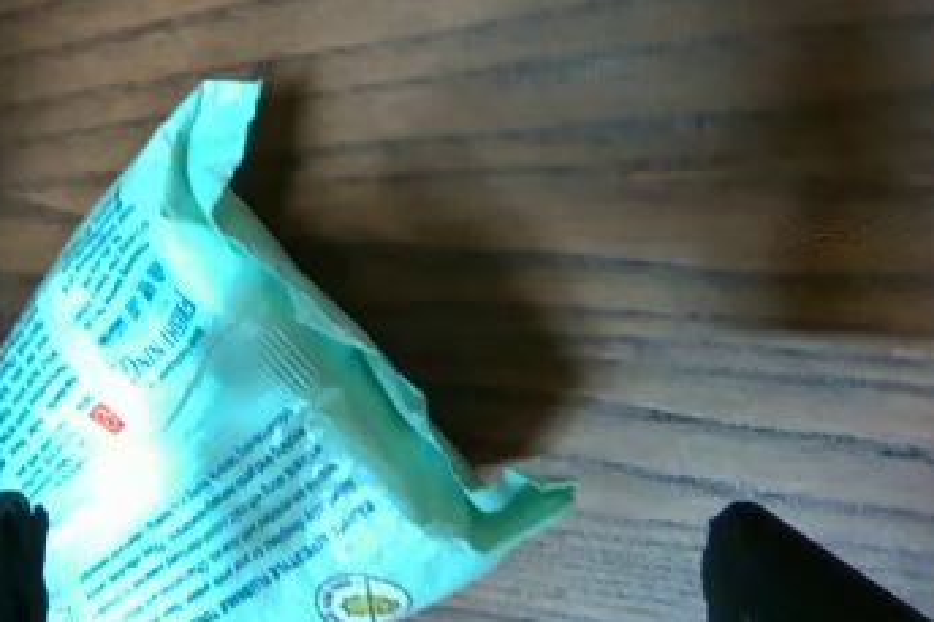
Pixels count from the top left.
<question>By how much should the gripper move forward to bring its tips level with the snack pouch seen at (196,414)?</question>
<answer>That'd be 25 millimetres.</answer>
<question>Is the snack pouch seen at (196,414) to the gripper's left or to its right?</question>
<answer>Going by the photo, left.</answer>
